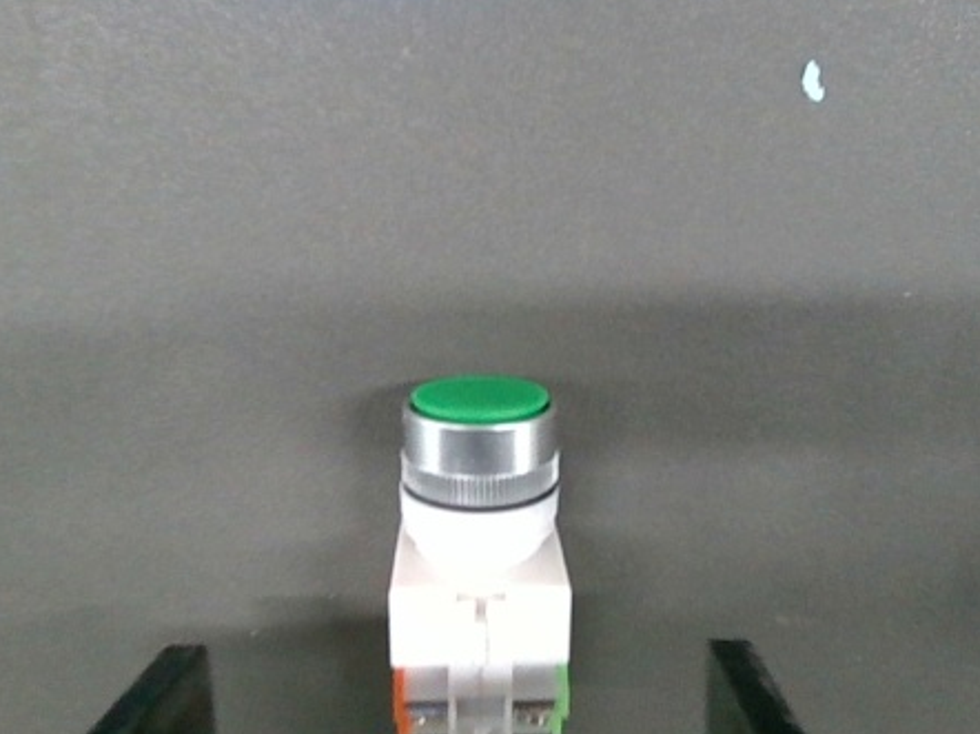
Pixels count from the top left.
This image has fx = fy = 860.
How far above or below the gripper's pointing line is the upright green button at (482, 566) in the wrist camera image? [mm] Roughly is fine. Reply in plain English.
You need 32 millimeters up.

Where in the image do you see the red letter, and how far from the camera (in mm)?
The camera can't see the red letter from here.

